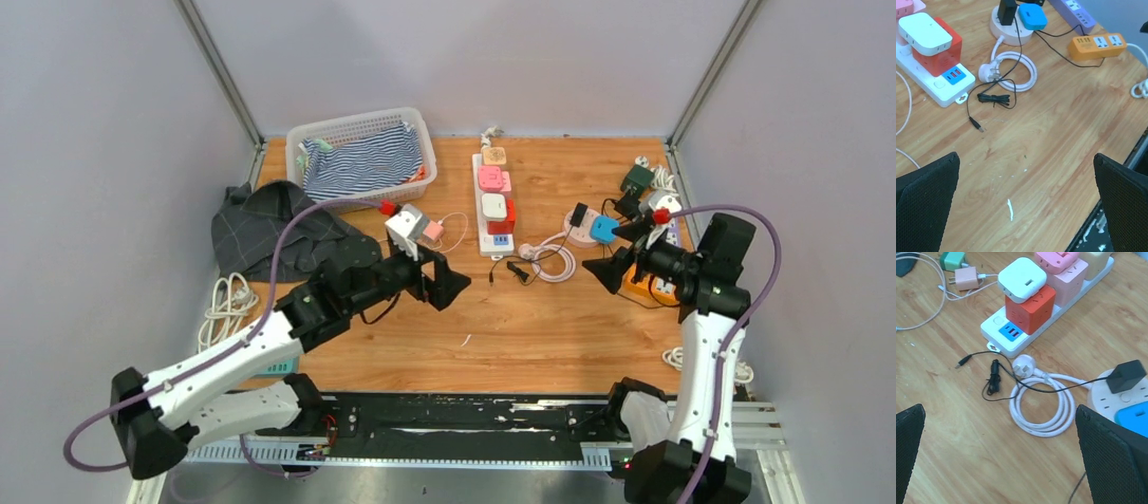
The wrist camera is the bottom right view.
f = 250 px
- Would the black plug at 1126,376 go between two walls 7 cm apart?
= Yes.
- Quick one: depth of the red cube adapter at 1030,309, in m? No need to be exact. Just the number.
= 0.37
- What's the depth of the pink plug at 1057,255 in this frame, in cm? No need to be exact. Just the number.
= 40
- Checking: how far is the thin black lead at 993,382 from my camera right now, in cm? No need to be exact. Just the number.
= 41
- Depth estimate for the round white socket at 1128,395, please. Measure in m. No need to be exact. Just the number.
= 0.37
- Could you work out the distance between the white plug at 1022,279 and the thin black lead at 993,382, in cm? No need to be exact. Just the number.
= 16
